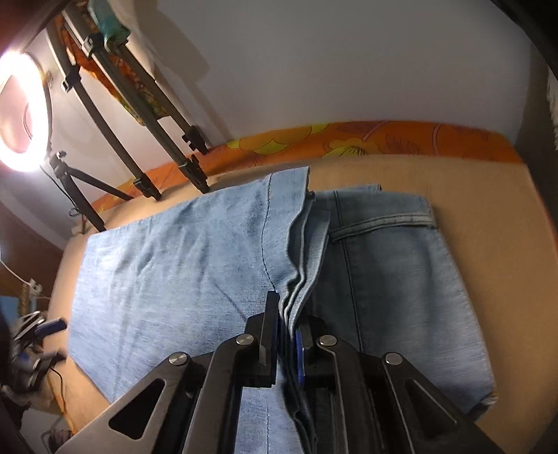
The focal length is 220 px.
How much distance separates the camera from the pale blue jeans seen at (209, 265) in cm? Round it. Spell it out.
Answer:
Sixteen centimetres
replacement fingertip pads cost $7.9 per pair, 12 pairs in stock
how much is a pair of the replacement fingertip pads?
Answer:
$7.9
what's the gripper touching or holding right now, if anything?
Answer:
a fold of blue denim
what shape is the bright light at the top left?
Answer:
a ring
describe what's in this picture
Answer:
Black gripper fingers are at a fold in a pair of blue jeans on a tan surface, with a tripod-like stand and a glowing ring light at the upper left.
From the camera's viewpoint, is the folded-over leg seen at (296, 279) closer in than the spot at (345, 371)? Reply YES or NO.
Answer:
NO
